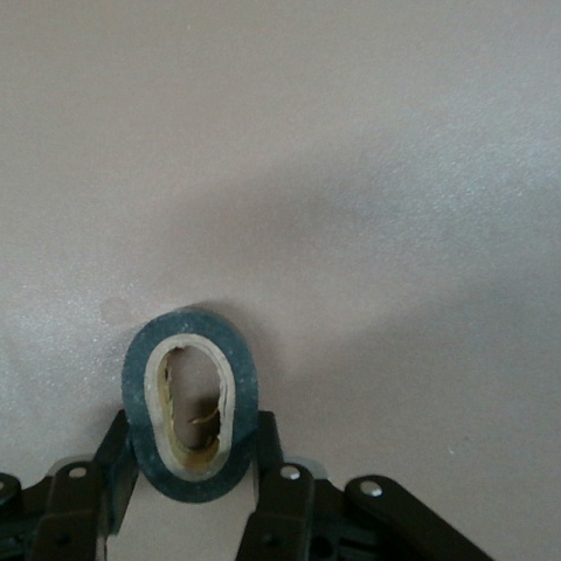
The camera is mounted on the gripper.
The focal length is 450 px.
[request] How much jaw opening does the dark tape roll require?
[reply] 4.2 cm
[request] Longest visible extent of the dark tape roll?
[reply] 6.0 cm
